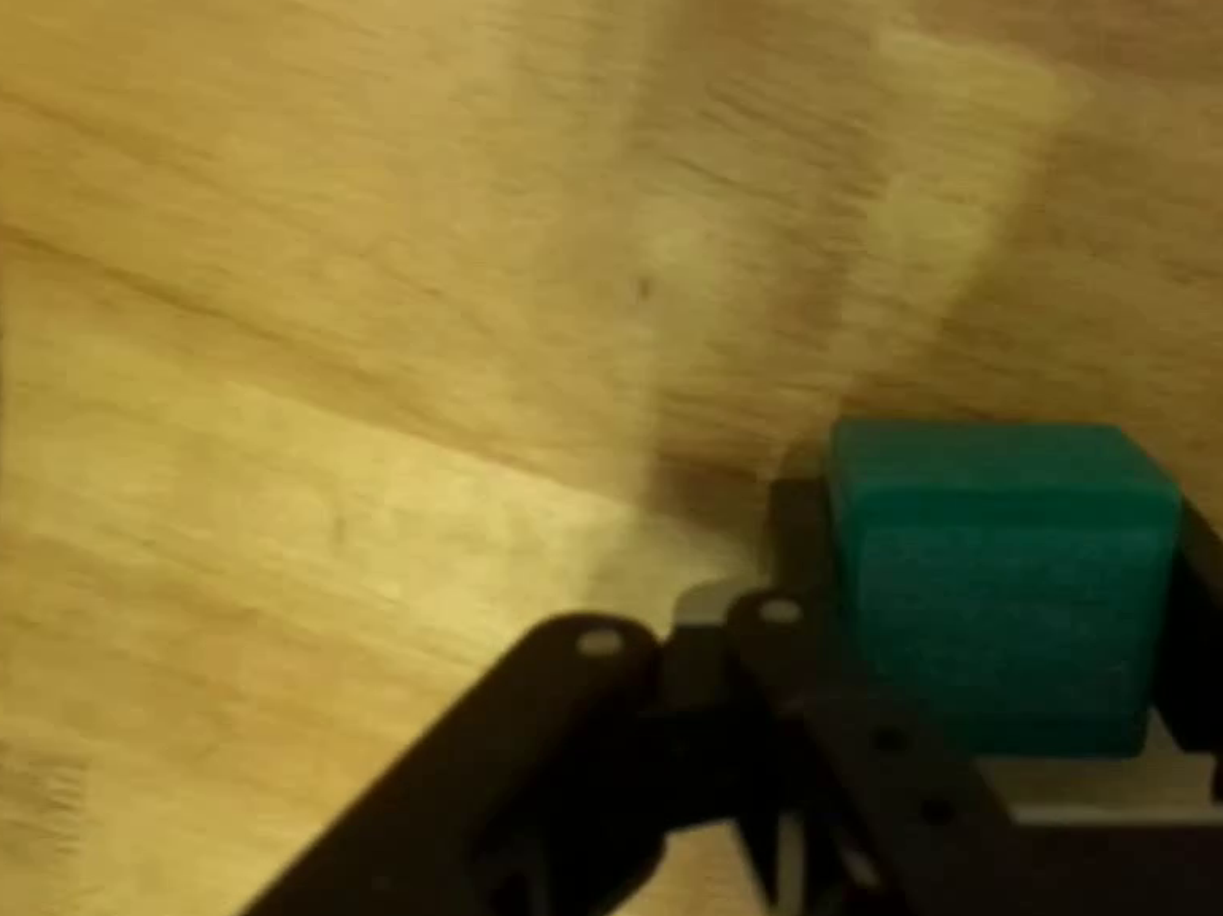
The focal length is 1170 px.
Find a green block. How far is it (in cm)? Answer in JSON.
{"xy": [1020, 631], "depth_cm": 14.2}
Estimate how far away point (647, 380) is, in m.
0.177
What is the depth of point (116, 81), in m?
0.171
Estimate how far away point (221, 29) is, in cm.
16.7
